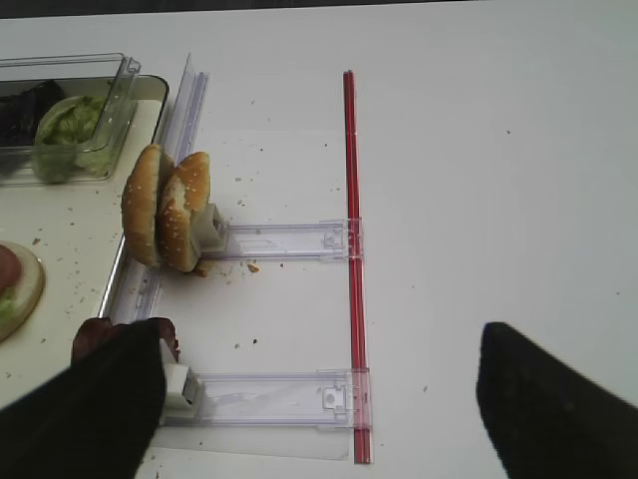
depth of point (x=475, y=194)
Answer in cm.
43.3

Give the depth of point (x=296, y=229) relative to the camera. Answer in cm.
41.8

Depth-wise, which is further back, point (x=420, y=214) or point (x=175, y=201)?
point (x=420, y=214)

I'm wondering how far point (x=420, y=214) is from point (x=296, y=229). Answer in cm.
10.8

